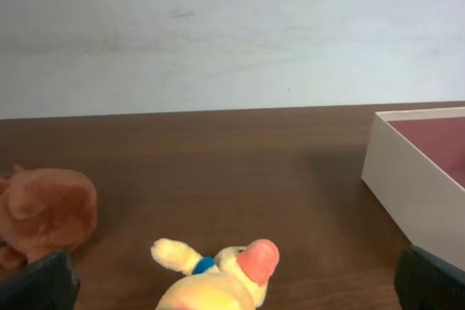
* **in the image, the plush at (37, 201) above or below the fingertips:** above
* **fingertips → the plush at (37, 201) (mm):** 259
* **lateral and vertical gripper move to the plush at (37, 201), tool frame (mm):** left: 173 / down: 97
